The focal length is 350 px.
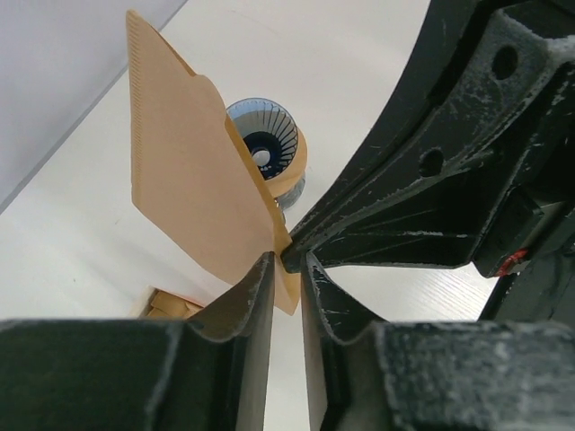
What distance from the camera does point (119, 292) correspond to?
522 mm

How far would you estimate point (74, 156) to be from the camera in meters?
0.59

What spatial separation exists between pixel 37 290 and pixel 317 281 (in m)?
0.59

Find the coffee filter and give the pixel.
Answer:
(181,179)

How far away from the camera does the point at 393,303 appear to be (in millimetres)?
487

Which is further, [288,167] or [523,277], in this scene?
[523,277]

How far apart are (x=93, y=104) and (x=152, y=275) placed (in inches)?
13.19

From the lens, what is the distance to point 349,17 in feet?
2.04

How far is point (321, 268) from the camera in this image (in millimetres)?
122

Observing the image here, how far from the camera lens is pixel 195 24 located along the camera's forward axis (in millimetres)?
645

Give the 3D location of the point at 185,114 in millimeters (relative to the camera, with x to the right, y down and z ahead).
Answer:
(-38, -38, 128)

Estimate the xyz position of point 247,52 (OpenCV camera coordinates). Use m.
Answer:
(-0.076, -0.294, 0.619)

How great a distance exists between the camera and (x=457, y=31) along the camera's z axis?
98 millimetres

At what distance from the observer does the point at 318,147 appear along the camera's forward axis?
1.833ft

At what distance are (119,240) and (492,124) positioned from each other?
0.56 m

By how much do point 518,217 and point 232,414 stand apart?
0.11m

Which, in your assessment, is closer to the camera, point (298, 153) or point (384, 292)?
point (298, 153)
